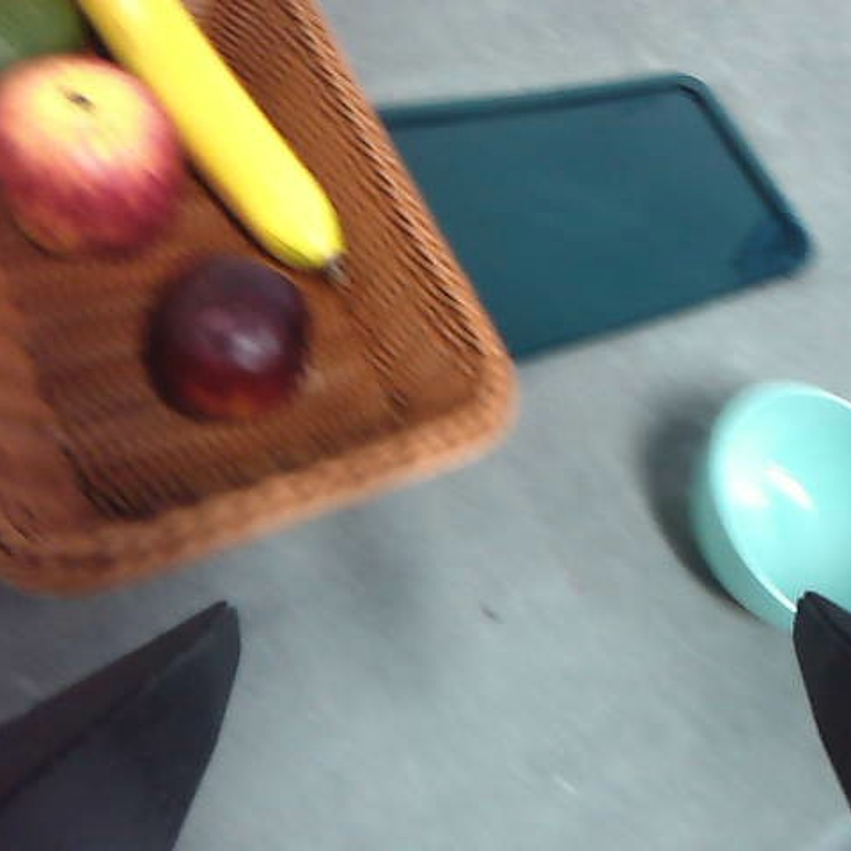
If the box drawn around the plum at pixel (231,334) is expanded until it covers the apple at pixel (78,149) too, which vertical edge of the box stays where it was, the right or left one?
Right.
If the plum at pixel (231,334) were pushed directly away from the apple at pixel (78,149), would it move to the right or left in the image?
Right.
